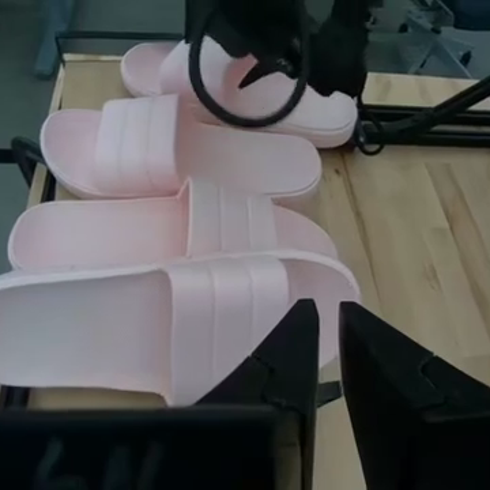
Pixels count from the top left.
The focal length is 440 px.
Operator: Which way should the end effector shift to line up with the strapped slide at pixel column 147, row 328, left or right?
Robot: Left, no doubt.
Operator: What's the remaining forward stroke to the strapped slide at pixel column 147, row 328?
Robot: Approximately 170 millimeters.
